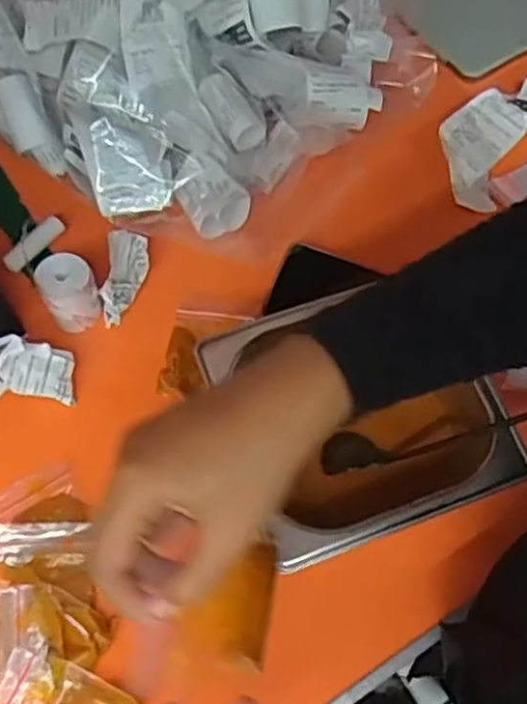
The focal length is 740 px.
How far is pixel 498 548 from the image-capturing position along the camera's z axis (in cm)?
50.9

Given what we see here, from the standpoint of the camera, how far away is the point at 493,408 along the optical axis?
46.4 centimetres

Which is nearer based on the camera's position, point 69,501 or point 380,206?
point 69,501

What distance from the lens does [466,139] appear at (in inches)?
24.74

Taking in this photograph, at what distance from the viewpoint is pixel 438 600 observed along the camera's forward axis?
1.676 feet

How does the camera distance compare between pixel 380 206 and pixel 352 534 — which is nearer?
pixel 352 534

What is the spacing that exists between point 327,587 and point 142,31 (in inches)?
17.83

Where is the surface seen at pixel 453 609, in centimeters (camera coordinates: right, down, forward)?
(13.1, 17.8, 50.8)

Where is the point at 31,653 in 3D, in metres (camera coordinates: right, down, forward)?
(-0.147, 0.192, 0.481)

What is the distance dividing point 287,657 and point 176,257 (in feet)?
1.044

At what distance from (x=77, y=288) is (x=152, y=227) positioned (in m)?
0.087

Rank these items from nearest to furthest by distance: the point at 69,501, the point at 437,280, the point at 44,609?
the point at 437,280 → the point at 44,609 → the point at 69,501

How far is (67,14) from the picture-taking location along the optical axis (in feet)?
1.912

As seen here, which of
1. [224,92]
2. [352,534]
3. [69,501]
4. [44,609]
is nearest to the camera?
[352,534]

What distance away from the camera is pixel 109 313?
60.3 cm

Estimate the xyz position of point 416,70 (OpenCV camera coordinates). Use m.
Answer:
(0.138, -0.253, 0.662)

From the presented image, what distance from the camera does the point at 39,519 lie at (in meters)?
0.542

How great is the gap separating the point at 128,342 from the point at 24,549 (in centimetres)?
18.2

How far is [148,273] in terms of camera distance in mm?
621

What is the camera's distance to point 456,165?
0.635 meters

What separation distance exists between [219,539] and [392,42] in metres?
0.486

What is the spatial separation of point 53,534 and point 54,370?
0.398 ft
